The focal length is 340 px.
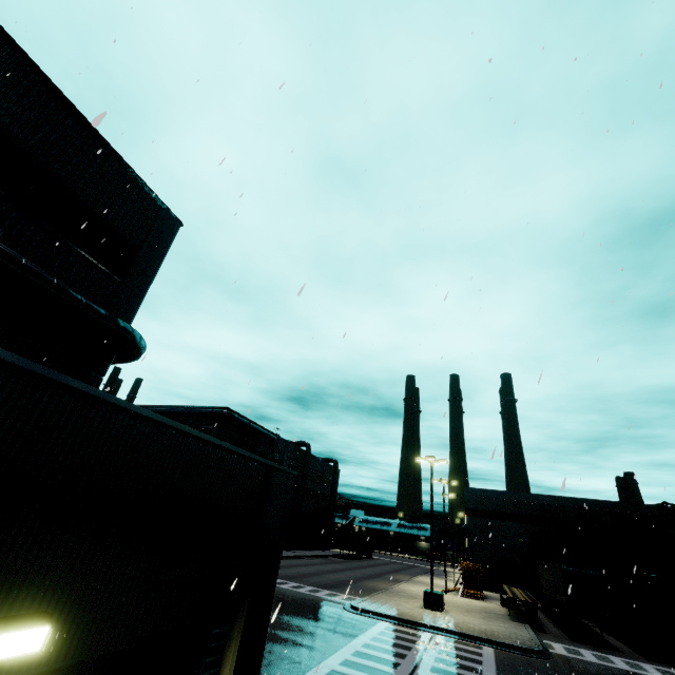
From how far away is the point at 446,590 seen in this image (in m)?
31.3

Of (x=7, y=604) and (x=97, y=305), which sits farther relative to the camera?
(x=97, y=305)

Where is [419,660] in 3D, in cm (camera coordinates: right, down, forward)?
(337, 1332, 1391)

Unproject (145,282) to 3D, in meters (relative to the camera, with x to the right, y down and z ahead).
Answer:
(-7.59, -2.18, 13.31)

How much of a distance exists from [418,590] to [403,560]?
49.6 metres

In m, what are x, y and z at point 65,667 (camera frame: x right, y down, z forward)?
(-2.73, 3.31, 3.39)

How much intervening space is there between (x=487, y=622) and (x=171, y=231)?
1162 inches

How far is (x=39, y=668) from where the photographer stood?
3193 mm

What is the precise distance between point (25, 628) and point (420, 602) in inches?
1163

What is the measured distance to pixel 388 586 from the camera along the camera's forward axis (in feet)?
107

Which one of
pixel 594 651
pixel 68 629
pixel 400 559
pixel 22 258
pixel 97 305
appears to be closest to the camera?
pixel 68 629

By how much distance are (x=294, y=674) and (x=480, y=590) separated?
97.8ft

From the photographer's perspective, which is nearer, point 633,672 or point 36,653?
point 36,653

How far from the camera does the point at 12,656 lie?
2939 millimetres

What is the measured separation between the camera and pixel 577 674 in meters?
15.3

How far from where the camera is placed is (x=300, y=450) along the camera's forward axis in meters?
57.8

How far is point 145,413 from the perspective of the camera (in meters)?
4.09

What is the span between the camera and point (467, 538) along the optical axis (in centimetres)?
4175

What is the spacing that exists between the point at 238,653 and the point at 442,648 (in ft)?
52.0

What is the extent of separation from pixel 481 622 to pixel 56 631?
26.7 meters

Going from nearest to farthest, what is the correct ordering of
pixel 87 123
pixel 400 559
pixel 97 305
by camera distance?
pixel 97 305, pixel 87 123, pixel 400 559

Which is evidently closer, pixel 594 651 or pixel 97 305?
pixel 97 305

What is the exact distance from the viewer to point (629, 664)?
18156mm
